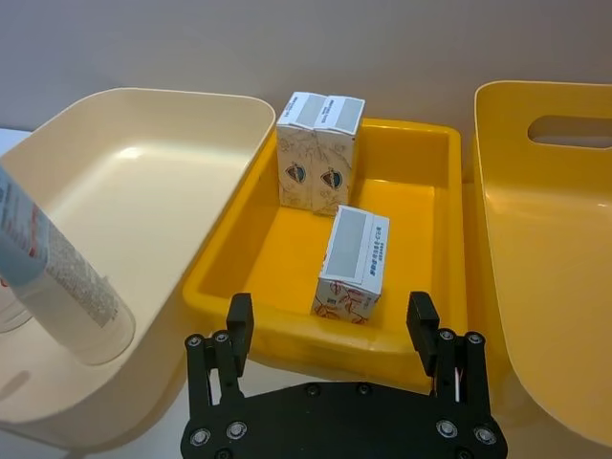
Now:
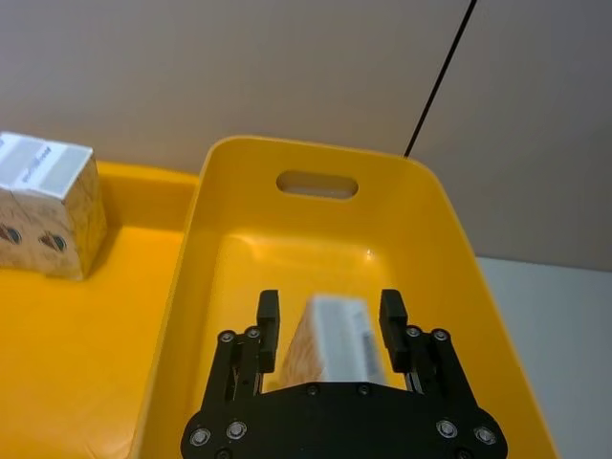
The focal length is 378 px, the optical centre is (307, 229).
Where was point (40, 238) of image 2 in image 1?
[322, 175]
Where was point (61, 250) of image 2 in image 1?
[336, 187]
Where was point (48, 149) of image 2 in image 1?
[332, 100]
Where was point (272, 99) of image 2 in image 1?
[543, 37]
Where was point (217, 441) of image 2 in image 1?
on the gripper
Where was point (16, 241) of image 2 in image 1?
[300, 179]
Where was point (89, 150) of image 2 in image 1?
[362, 100]
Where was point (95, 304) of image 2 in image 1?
hidden
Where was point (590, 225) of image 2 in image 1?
out of view
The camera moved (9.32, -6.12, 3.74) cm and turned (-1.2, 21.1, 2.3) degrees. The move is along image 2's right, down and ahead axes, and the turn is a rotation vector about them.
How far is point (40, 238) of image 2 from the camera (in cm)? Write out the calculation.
In image 1: (322, 175)
Lens distortion: small
Without the rotation = (322, 175) rotated by (1.2, -21.1, -2.3) degrees = (175, 166)
Shift in x = 175 - 40 = 135 px
Pixels from centre = 175 - 307 = -132 px
Depth = (focal length * move right - pixels from centre * move ahead) / shift = (378 * 9.32 - (-132) * 3.74) / 135 = (3522.96 - (-493.68)) / 135 = 4016.64 / 135 = 29.8 cm
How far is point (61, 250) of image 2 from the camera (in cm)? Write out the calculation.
In image 1: (336, 187)
Lens distortion: small
Without the rotation = (336, 187) rotated by (1.2, -21.1, -2.3) degrees = (191, 179)
Shift in x = 191 - 61 = 130 px
Pixels from centre = 191 - 307 = -116 px
Depth = (focal length * move right - pixels from centre * move ahead) / shift = (378 * 9.32 - (-116) * 3.74) / 130 = (3522.96 - (-433.84)) / 130 = 3956.8 / 130 = 30.4 cm
